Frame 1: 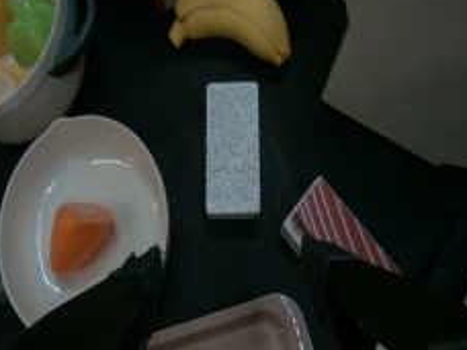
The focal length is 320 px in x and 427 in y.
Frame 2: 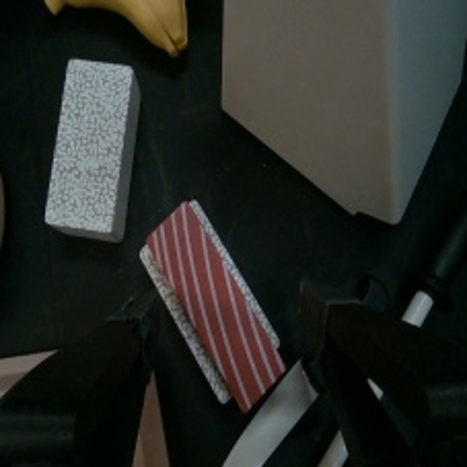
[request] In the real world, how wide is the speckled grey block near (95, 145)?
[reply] 0.033 m.
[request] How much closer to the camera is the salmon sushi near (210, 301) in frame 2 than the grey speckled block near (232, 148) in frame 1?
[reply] 0.071 m.
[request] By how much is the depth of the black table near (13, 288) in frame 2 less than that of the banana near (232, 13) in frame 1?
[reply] 0.050 m.
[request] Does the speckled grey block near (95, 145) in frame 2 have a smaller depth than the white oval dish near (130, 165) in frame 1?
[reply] Yes.
